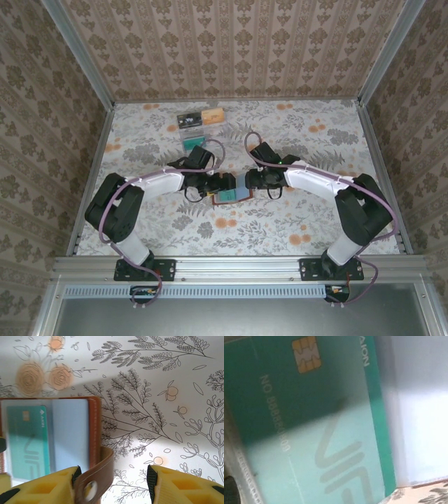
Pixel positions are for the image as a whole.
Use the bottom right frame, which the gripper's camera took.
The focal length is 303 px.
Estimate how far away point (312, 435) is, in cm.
10.4
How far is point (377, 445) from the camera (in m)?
0.124
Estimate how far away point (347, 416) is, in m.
0.111
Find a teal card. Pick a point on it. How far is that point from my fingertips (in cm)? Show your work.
Where the fingertips would meet: pixel (363, 489), depth ≈ 9.4 cm
Teal card: pixel (308, 448), depth ≈ 10.5 cm
Forward = object depth − fingertip depth = 10.5 − 9.4 = 1.1 cm
Right of the fingertips ≈ -1.9 cm
Down from the fingertips ≈ -1.0 cm
Distance = √(forward² + right² + down²) = √(1.1² + (-1.9)² + (-1.0)²) = 2.4 cm
